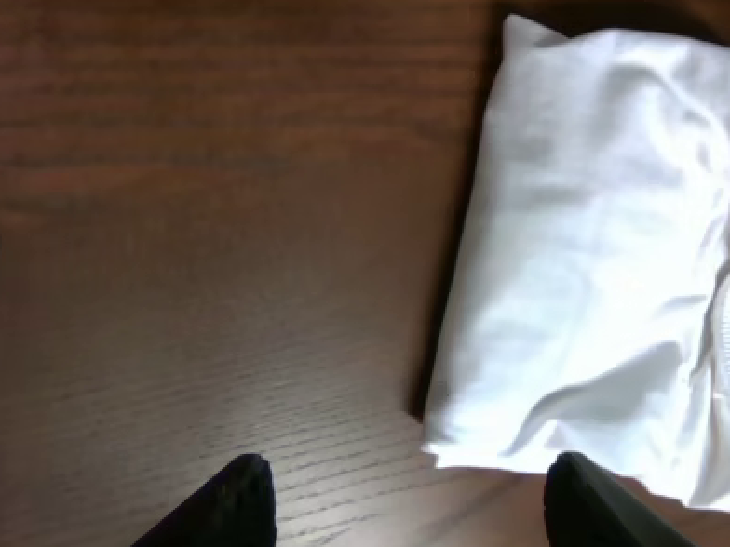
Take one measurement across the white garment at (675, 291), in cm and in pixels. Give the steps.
Physical span ≈ 21.2 cm
Edges: (638, 479), (724, 48)
Span in pixels = √((724 − 638)² + (479 − 48)²) = 439 px
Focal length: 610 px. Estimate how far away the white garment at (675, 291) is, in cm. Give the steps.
Depth = focal length × physical span ÷ span in pixels = 610 × 21.2 ÷ 439 = 29.5 cm
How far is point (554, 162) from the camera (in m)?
0.279
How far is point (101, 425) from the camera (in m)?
0.262
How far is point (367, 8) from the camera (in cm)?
27.7
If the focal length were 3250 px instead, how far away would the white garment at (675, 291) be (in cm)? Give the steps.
Depth = focal length × physical span ÷ span in pixels = 3250 × 21.2 ÷ 439 = 156.9 cm
